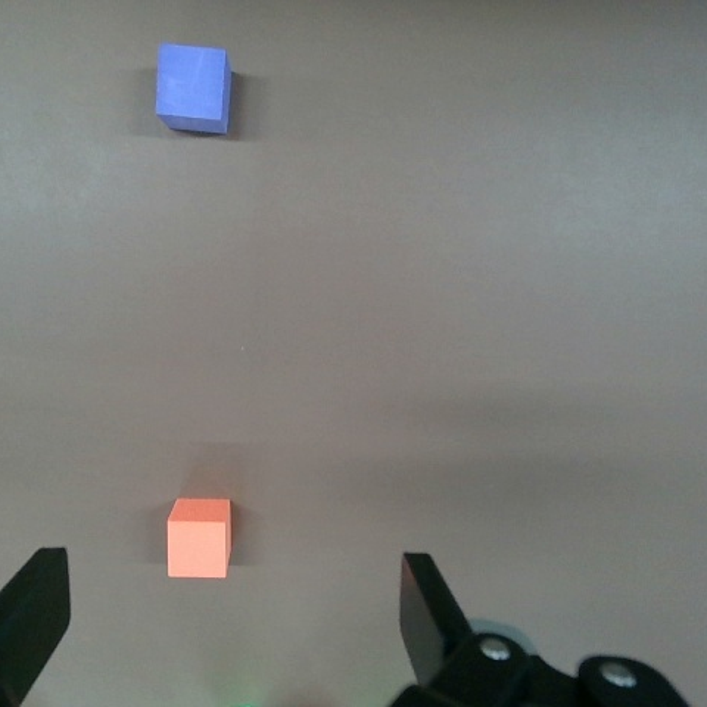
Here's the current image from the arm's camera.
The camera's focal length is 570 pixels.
Looking through the camera, the orange block is about 58.7 centimeters away.
With respect to the gripper tips, the lateral displacement of the orange block is 6.4 centimeters left.
